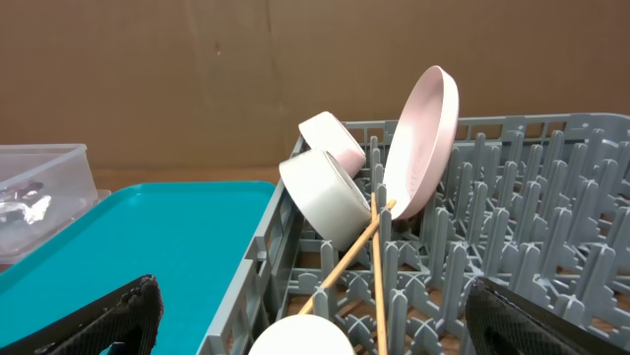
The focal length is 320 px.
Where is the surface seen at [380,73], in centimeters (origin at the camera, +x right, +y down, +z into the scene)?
(11.9, -17.9, 55.7)

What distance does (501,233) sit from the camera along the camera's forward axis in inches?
11.56

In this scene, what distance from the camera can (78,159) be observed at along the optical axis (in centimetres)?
50.8

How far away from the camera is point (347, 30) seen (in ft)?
1.754

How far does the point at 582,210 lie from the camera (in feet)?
1.165

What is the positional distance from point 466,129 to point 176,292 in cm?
48.4

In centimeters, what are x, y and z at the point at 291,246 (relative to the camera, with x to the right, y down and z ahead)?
(-2.3, 7.8, 35.8)

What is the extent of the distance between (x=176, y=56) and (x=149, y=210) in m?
0.288

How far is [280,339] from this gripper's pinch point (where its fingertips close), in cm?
7.6

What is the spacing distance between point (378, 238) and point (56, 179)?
481 mm

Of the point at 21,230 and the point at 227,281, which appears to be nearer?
the point at 227,281

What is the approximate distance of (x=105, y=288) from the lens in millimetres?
366

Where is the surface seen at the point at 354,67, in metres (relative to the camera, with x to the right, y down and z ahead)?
(0.075, -0.190, 0.559)

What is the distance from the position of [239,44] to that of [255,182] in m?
0.248

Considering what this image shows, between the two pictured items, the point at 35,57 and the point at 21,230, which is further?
the point at 35,57

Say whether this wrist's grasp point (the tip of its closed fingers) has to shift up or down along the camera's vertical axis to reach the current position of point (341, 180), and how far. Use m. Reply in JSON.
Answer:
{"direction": "up", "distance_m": 0.030}

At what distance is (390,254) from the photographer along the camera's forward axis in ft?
0.859

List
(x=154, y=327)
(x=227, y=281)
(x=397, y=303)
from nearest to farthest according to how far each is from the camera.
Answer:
1. (x=154, y=327)
2. (x=397, y=303)
3. (x=227, y=281)

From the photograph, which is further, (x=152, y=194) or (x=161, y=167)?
(x=161, y=167)

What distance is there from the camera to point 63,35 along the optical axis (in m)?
0.609

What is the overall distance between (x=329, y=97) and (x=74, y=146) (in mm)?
448

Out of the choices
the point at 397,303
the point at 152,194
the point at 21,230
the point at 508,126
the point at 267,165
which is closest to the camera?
the point at 397,303

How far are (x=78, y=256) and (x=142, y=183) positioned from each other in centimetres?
23.6

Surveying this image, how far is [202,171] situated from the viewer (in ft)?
2.208

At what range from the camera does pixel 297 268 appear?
0.375m

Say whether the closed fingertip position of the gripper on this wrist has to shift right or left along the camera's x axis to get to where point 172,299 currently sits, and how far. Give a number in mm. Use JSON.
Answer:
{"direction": "left", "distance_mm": 150}

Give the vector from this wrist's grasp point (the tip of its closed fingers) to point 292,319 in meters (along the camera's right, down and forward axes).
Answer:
(-0.010, 0.039, 0.070)
